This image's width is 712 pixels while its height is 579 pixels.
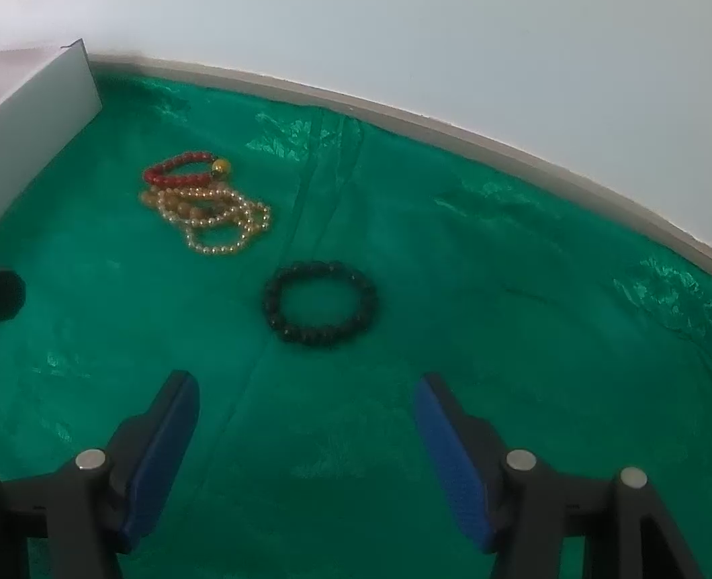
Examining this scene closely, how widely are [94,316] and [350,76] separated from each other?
0.294 metres

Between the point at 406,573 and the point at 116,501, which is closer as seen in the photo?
the point at 116,501

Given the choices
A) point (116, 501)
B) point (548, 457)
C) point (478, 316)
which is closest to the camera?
point (116, 501)

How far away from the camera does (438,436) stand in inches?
3.91

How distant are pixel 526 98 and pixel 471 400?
237mm

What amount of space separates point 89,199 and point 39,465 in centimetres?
24.3

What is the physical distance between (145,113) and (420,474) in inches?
17.35

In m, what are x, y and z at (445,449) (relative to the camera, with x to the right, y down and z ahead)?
(0.022, 0.039, 0.094)

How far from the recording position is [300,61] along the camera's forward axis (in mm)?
336

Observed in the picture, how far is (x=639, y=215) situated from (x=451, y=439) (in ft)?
1.123

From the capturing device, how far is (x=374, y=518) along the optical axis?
0.219 m

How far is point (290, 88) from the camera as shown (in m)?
0.352

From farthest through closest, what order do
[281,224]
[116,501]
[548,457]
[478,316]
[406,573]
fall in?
[281,224]
[478,316]
[548,457]
[406,573]
[116,501]

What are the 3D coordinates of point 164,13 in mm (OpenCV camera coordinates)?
(-190, -285, 322)

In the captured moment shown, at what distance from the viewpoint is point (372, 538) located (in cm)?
21.2

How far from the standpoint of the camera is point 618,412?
0.866ft

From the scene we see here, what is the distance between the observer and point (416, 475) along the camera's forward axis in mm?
235

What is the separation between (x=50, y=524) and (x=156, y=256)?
0.278 metres

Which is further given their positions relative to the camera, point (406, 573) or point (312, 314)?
point (312, 314)

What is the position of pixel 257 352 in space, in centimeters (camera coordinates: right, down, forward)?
(-6.4, 4.2, 26.6)

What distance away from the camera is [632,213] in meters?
0.313

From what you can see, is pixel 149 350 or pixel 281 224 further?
pixel 281 224

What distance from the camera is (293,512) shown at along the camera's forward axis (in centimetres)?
21.6
